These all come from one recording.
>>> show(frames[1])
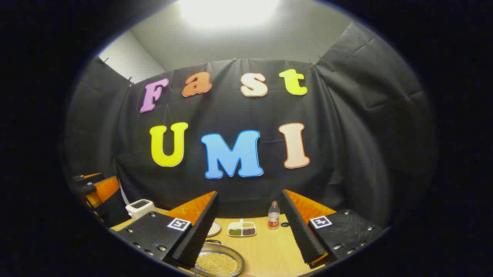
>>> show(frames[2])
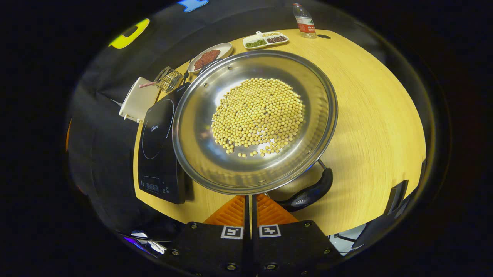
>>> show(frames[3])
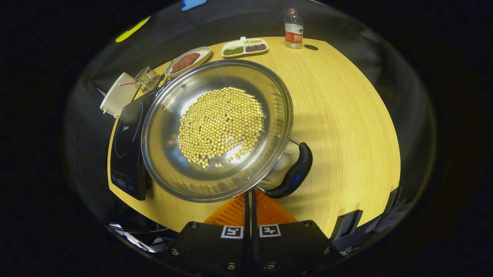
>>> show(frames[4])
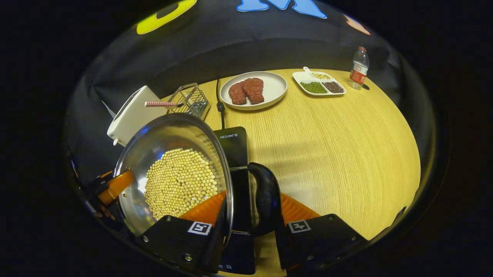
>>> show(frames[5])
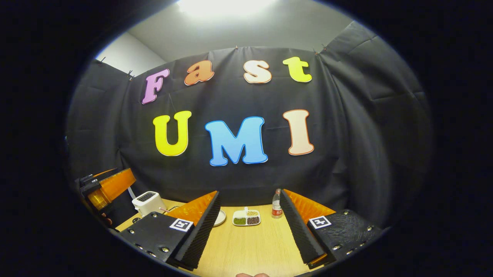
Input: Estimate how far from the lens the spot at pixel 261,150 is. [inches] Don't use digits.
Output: Twenty-eight inches.
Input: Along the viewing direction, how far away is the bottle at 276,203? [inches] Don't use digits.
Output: Twenty-two inches.
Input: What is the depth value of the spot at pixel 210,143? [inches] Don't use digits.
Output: Twenty-eight inches.
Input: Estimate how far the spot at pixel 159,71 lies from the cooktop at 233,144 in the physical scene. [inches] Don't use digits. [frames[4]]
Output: Nineteen inches.
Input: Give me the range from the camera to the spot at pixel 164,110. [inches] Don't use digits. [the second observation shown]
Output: Eleven inches.
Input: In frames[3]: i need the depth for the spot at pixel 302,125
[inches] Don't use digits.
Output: Eight inches.
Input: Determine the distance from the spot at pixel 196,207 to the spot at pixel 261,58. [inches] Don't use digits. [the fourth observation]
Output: Twenty-one inches.
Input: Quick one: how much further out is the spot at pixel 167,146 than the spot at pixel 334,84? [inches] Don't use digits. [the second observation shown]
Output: Two inches.
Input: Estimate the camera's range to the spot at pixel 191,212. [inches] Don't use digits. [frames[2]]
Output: Nine inches.
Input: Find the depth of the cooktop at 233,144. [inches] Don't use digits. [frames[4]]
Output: Eight inches.
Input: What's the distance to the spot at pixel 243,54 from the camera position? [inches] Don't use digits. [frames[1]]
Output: Sixty inches.
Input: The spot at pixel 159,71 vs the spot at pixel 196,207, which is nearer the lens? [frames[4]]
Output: The spot at pixel 196,207.
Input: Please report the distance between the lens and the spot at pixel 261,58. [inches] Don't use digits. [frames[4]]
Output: Fifteen inches.
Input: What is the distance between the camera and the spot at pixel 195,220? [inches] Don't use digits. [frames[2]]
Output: Nine inches.
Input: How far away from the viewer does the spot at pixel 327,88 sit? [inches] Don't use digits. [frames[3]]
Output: Nine inches.
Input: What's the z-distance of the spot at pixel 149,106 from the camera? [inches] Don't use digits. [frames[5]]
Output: Twenty-seven inches.
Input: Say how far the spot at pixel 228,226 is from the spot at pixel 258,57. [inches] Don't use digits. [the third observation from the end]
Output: Seventeen inches.
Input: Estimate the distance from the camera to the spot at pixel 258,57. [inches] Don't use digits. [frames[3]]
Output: Twelve inches.
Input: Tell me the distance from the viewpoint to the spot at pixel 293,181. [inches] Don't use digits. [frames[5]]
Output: Twenty-eight inches.
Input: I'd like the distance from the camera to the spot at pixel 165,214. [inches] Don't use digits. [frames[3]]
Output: Eight inches.
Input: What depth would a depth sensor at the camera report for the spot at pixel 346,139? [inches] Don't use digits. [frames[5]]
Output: Twenty-four inches.
